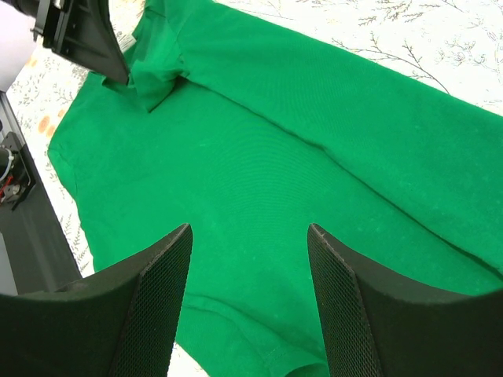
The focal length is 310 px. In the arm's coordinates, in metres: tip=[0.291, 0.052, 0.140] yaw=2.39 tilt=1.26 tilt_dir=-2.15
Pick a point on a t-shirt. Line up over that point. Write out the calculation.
T-shirt: pixel (250, 131)
Going straight down, the gripper lands at: (322, 261)
Offset right in the picture: about -0.067 m
Offset up in the picture: about 0.140 m
Picture right, in the arm's axes = (cos(yaw), sin(yaw)) = (cos(2.39), sin(2.39)) = (-0.731, 0.683)
Picture up, in the arm's axes = (-sin(yaw), cos(yaw)) = (-0.683, -0.731)
Move = offset right * picture right + offset up * picture up = -0.067 * (-0.731, 0.683) + 0.140 * (-0.683, -0.731) = (-0.047, -0.148) m
New position = tip + move = (0.291, 0.052) + (-0.047, -0.148) = (0.244, -0.096) m
Distance to move = sqrt((-0.047)^2 + (-0.148)^2) = 0.155 m
Lined up already (within 0.02 m)? 0.155 >= 0.02, so no
